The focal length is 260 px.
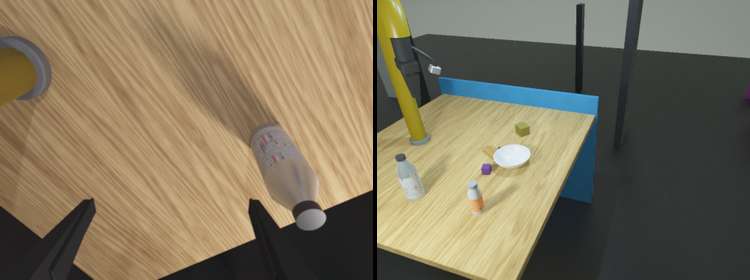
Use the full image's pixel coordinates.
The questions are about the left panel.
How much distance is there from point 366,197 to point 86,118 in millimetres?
1452

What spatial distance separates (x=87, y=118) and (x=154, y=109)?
0.368 feet

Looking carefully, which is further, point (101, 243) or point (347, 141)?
point (101, 243)

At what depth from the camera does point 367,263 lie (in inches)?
60.97

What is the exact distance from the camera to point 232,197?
0.489 metres

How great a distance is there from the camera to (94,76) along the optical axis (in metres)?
0.390

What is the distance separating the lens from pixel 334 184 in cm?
46.8

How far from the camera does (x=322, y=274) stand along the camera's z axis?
5.275 ft

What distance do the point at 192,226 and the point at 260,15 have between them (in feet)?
1.312

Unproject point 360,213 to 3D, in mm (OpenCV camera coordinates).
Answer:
(925, 389, 1372)

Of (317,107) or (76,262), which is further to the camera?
(76,262)

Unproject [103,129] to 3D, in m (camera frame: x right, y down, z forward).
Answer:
(-0.139, -0.017, 0.432)

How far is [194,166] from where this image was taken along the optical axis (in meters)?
0.459

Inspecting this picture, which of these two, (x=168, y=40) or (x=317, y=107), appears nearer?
(x=168, y=40)

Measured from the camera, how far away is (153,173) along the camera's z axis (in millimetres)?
469

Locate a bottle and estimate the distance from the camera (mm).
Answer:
(287, 175), 300 mm

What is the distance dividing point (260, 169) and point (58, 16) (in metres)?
0.348

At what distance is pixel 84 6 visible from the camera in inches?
13.66
